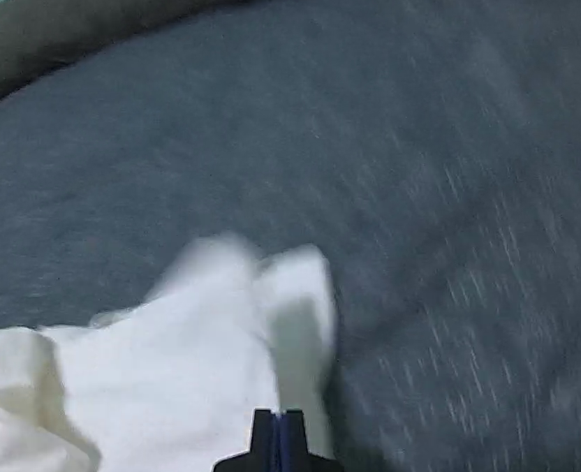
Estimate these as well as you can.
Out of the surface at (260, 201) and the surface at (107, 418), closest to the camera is the surface at (107, 418).
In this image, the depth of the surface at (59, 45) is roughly 64 centimeters.
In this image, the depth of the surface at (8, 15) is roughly 65 centimeters.
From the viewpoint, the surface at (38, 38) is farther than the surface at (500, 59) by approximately 23 centimeters.
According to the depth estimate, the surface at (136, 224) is 33 centimeters from the camera.
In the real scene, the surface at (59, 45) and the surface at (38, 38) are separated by 5 centimeters, point to point.
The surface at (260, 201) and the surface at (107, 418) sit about 18 centimeters from each other.
